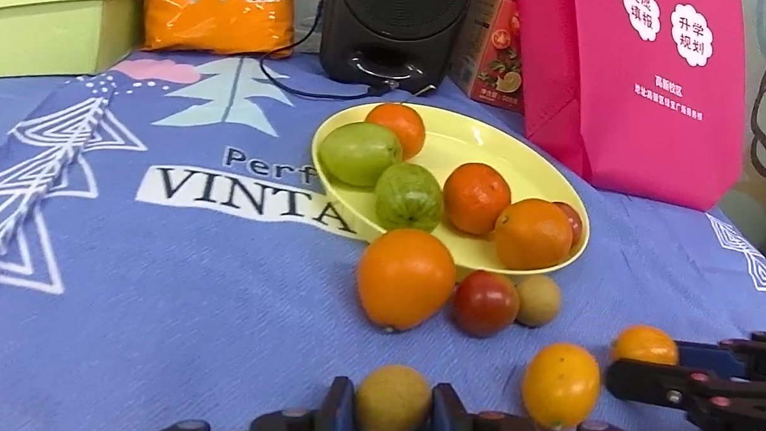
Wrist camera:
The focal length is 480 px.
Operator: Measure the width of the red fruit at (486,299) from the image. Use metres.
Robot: 0.030 m wide.
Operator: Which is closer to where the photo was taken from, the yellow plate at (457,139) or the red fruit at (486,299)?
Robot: That would be the red fruit.
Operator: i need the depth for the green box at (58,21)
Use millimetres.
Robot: I'd say 265 mm.
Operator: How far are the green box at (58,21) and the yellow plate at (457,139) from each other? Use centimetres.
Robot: Looks like 34.4 cm.
